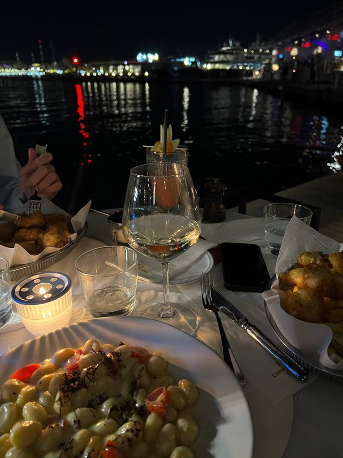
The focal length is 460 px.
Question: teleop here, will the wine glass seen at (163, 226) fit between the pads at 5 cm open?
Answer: no

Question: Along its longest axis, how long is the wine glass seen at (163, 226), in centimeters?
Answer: 21.0

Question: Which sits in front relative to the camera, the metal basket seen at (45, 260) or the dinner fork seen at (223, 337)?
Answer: dinner fork

